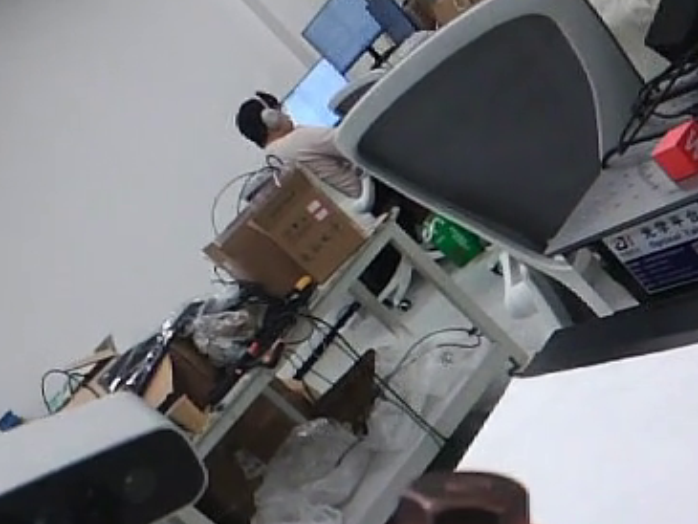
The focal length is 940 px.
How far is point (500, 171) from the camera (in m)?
1.20
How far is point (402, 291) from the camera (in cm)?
300.6
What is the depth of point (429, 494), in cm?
10.7
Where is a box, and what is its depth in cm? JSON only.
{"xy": [293, 232], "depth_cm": 220.7}
